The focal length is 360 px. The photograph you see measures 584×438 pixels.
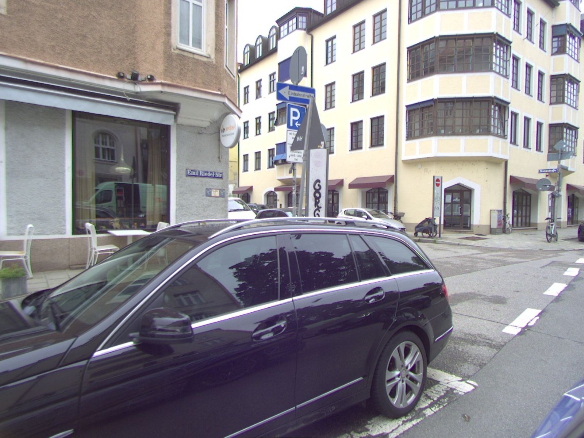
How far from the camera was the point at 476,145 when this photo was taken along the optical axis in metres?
19.1

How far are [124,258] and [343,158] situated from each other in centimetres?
2338

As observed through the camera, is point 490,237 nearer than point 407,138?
Yes

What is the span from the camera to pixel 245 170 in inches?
1433

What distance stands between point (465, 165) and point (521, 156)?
5.17 meters

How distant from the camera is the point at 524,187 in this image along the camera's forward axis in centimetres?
2360

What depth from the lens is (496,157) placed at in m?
19.5

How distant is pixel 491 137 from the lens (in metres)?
19.0

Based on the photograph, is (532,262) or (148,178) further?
(532,262)

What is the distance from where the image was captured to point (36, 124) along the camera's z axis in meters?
6.76

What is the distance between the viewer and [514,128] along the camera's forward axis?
21616 millimetres

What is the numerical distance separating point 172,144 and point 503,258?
10.0 meters

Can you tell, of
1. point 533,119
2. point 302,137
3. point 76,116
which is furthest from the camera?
point 533,119

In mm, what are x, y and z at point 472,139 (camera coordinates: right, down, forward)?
(9422, -4012, 19097)

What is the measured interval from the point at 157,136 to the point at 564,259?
12425mm

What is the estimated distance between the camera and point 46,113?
22.5ft

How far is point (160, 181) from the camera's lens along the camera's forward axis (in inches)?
350

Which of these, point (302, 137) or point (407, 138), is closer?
point (302, 137)

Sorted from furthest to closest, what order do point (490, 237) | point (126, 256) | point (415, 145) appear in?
1. point (415, 145)
2. point (490, 237)
3. point (126, 256)

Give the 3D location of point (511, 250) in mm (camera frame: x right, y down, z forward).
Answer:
(7845, 1099, 13143)

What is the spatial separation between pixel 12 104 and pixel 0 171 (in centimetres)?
120

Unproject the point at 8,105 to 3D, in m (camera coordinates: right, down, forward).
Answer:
(-5.17, -1.99, 6.49)

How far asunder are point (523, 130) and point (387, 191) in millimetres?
8667
